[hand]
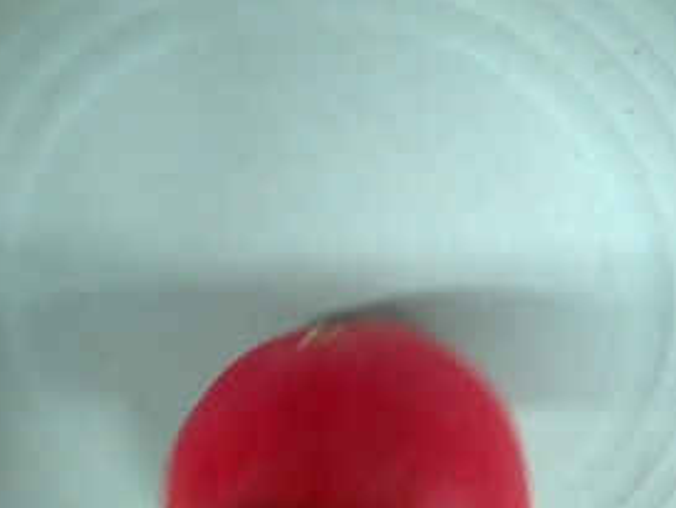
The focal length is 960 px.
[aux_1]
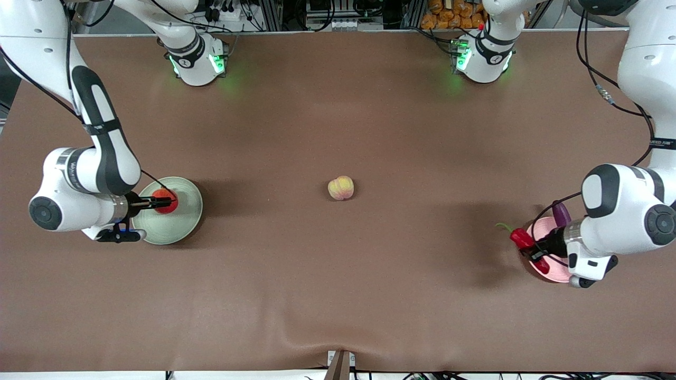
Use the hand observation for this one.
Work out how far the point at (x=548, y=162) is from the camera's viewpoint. 7.5 inches.
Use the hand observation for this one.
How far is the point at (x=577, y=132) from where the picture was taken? 7.4 inches.
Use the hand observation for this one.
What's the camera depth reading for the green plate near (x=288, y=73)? 7.4 inches.
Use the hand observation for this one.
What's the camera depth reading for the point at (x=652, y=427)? 8.3 inches.
